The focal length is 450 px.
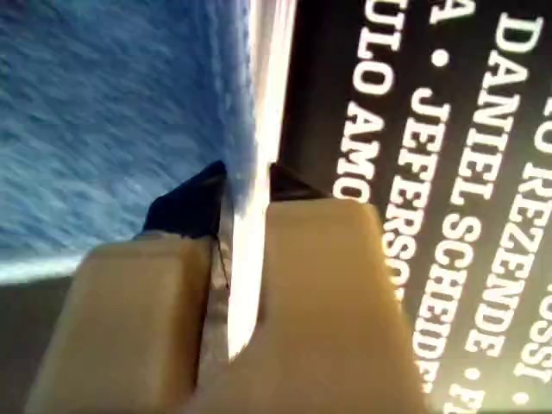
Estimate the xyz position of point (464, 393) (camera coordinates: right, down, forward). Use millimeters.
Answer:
(155, 145, 376)

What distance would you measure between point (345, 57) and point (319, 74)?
0.02 meters

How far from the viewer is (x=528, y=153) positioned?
1.007 ft

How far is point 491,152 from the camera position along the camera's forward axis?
31.3 cm

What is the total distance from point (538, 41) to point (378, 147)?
0.407ft

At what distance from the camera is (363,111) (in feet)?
1.08

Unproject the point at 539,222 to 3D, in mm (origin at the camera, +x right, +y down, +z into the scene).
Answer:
(186, -1, 319)

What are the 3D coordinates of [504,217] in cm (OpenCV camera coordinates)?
(16.3, -0.5, 32.4)

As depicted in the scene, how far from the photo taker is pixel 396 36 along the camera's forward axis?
1.007 ft

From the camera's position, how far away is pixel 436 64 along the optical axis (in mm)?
306

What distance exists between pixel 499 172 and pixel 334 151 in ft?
0.40

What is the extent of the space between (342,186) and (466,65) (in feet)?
0.40

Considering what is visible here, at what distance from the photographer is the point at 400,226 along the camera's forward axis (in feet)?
1.14

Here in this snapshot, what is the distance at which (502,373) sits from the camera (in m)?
0.36

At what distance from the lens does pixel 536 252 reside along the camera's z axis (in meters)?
0.33

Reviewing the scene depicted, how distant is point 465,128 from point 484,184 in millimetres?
43

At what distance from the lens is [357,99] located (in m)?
0.33

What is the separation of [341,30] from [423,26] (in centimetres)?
5.6
